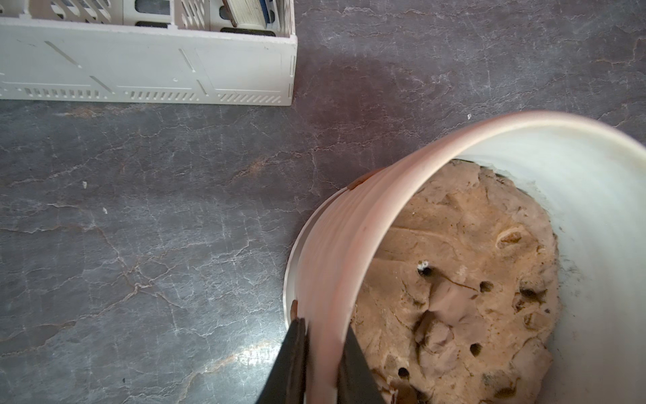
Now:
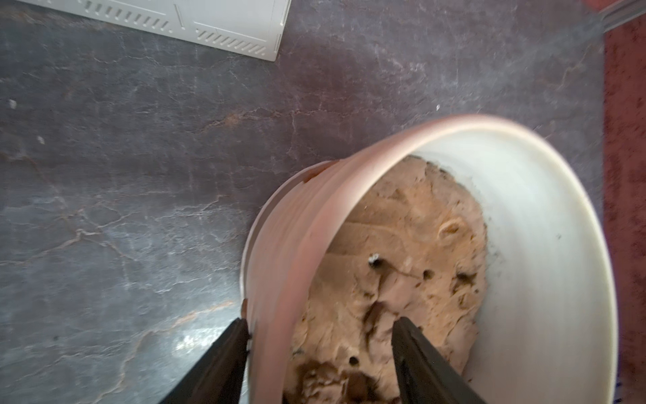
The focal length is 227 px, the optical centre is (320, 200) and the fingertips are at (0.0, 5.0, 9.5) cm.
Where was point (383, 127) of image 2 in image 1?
[408, 148]
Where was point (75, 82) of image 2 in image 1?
[127, 158]
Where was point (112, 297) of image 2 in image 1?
[165, 342]
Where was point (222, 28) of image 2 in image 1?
[239, 89]
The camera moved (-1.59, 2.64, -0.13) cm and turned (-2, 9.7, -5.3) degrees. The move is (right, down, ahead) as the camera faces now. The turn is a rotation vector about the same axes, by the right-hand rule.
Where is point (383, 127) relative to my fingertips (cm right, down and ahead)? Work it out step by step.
Same point in image 1: (408, 148)
Lens distortion: small, but non-square pixels can throw off triangulation
Depth ~ 28.6 cm
Right of the camera ~ 7.9 cm
Down from the camera ~ -8.6 cm
Offset = (right, down, depth) - fingertips = (7.9, -8.6, 28.6) - (0.0, 5.0, 9.5) = (7.9, -13.6, 19.1) cm
Would closing now pinch that exact spot? no
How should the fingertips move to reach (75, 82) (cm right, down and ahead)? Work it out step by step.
Same point in image 1: (127, 158)
Lens distortion: small, but non-square pixels can throw off triangulation
Depth ~ 18.4 cm
Right of the camera ~ -19.9 cm
Down from the camera ~ -9.0 cm
Offset = (right, down, depth) - fingertips = (-19.9, -9.0, 18.4) - (0.0, 5.0, 9.5) = (-19.9, -14.0, 8.9) cm
Would closing now pinch that exact spot? no
